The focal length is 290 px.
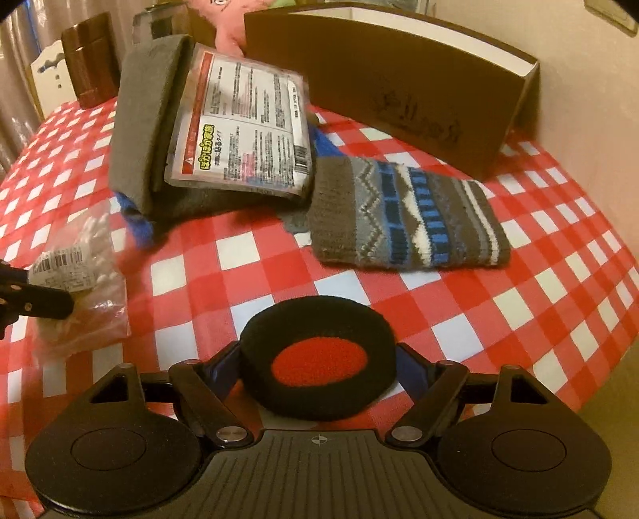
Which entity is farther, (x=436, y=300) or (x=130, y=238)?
(x=130, y=238)

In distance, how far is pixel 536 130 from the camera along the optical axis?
0.31 m

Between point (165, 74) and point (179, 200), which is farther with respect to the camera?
point (179, 200)

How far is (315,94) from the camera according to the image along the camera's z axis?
30.4 cm

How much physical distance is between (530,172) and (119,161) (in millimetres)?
420

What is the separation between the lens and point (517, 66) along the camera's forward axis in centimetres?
27.3

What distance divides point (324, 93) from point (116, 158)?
0.762 ft

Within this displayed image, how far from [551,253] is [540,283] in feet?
0.15

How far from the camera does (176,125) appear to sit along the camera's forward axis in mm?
162

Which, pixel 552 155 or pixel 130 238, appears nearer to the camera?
pixel 130 238

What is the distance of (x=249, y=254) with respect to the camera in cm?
19.7

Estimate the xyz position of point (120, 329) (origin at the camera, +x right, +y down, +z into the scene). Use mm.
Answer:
(-124, 33, 155)

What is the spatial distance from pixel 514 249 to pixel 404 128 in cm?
15.8

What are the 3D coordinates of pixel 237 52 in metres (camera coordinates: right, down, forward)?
(-0.152, -0.423, 0.428)

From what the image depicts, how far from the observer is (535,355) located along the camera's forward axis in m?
0.15

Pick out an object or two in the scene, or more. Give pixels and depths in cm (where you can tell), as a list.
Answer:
- bench (519, 303): 17.7 cm
- pink plush toy (227, 24)

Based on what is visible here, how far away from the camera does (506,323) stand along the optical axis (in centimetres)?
16.8

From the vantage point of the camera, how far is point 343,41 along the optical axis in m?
0.23
